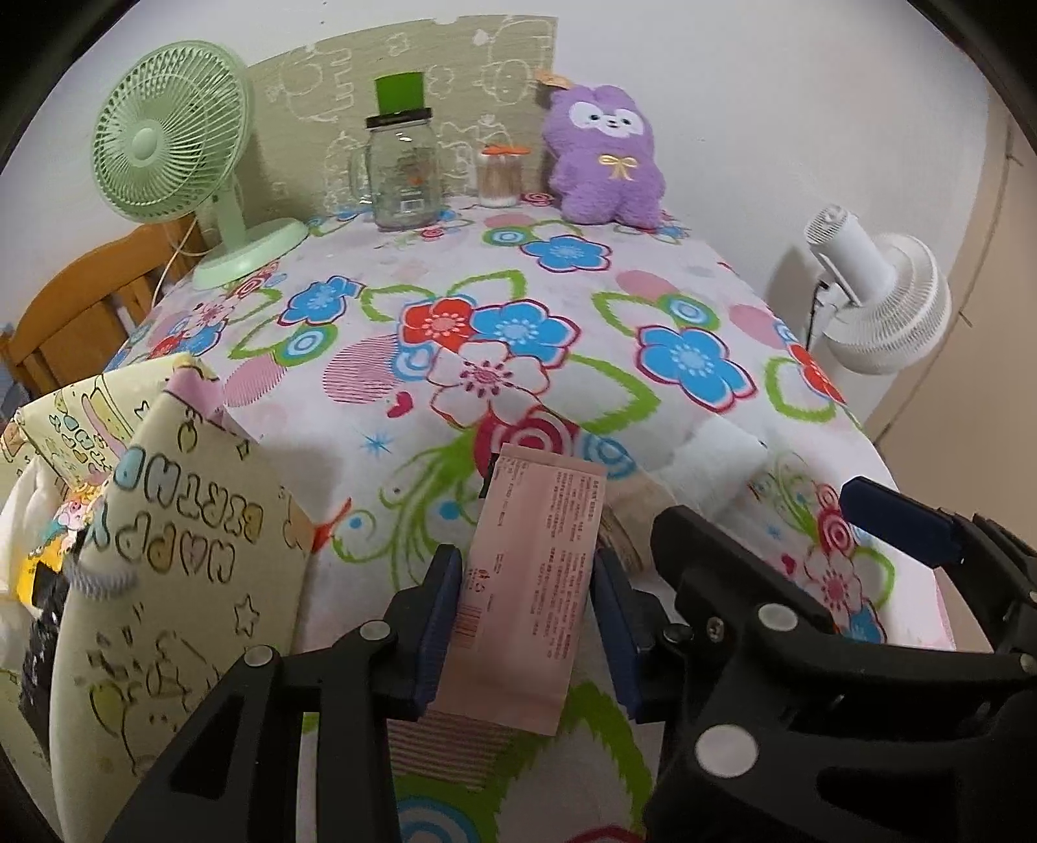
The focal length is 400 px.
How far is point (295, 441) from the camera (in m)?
0.189
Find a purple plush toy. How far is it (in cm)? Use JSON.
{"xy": [606, 177], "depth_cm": 35.2}
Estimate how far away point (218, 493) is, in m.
0.088
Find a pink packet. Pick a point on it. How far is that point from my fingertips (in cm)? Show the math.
Where the fingertips would meet: at (521, 557), depth: about 13.1 cm
Pink packet: at (527, 569), depth: about 11.8 cm
Ahead = object depth - fingertip depth = 11.8 - 13.1 = -1.3 cm
Right of the fingertips: about 0.2 cm
Down from the fingertips: about 0.0 cm
Total distance = sqrt(ahead^2 + right^2 + down^2) = sqrt((-1.3)^2 + 0.2^2 + 0.0^2) = 1.3 cm
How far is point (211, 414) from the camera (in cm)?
8.7
